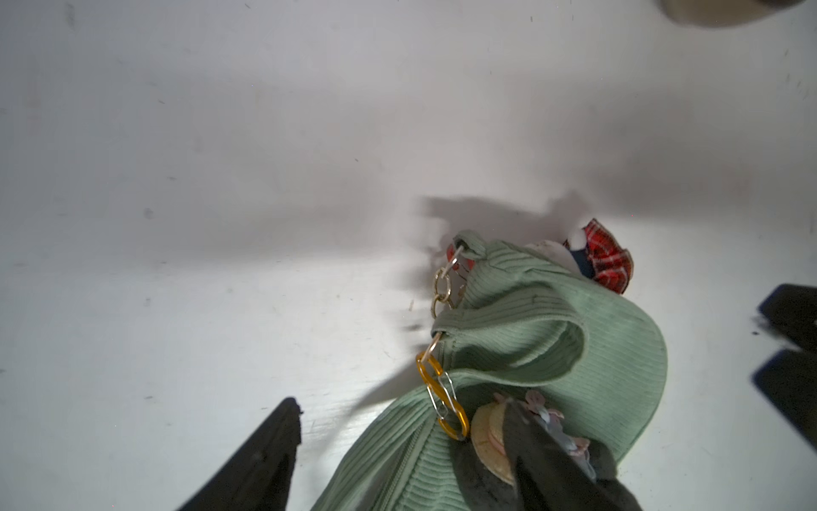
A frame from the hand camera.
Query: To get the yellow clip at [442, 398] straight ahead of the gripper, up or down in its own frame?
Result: You'd move down.
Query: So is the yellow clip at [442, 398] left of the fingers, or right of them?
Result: The yellow clip at [442, 398]? right.
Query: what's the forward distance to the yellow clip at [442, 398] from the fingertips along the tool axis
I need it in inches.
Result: Approx. 2.3 inches.
